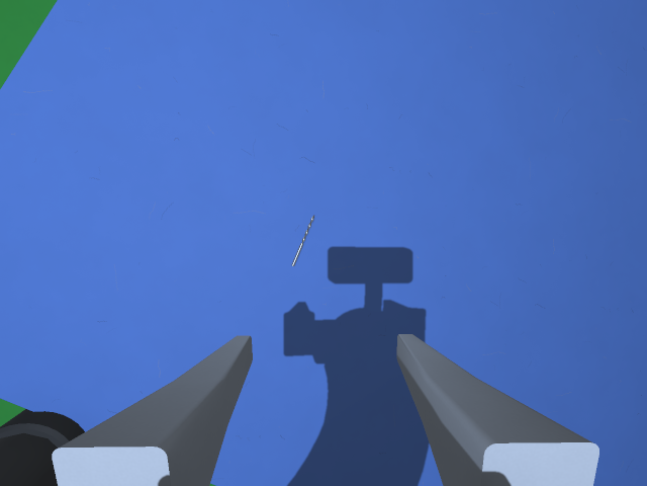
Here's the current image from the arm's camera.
The depth of the spot at column 345, row 344 is 30.9 cm.
As the crow flies, the spot at column 267, row 187 to the spot at column 492, row 337 is 31.5 cm.
Comparing the spot at column 267, row 187 with the spot at column 492, row 337, the object at greater depth is the spot at column 492, row 337.
The spot at column 392, row 324 is at a depth of 31.6 cm.
The direct distance between the spot at column 345, row 344 and the spot at column 392, row 324 works out to 5.8 cm.
